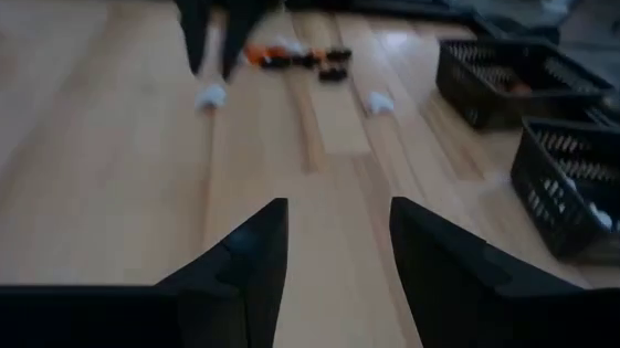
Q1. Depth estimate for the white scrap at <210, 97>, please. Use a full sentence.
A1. Along the camera's viewing axis, the white scrap at <210, 97> is 33.5cm out.

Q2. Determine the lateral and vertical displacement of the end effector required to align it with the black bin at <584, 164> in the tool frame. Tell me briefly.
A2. It's 23.6cm right and 6.6cm down in the gripper's frame.

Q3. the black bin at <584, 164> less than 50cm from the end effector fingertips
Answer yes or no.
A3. Yes

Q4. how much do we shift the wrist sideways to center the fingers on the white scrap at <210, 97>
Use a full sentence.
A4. The horizontal offset in the image from the tool tip to the white scrap at <210, 97> is 9.9cm left.

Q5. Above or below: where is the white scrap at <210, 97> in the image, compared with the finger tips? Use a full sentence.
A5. In the image, the white scrap at <210, 97> is above the finger tips.

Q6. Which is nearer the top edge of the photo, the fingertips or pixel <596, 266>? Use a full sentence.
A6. The fingertips are closer to the top edge than pixel <596, 266>.

